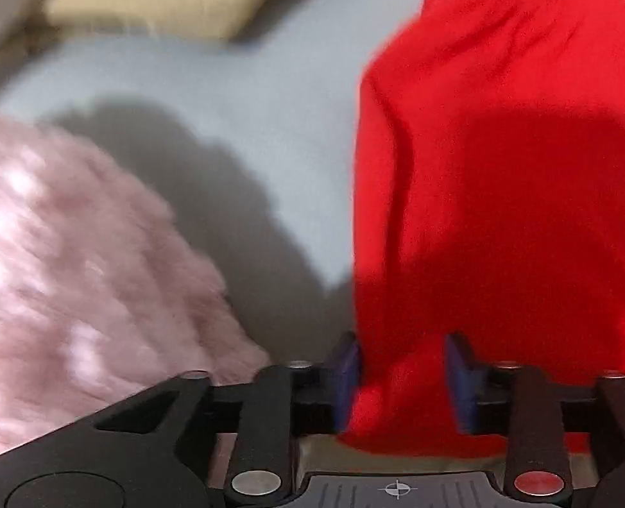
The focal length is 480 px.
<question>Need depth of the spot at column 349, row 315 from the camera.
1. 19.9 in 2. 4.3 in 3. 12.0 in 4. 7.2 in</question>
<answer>4</answer>
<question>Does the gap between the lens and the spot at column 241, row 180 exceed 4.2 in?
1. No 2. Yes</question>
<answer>2</answer>
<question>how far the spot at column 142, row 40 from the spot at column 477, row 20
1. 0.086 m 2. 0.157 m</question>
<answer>2</answer>
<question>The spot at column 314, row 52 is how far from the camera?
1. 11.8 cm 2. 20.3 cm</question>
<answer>2</answer>
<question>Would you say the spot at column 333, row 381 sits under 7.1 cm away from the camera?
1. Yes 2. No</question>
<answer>2</answer>
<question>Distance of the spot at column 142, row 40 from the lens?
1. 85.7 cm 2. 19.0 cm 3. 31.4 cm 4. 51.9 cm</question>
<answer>2</answer>
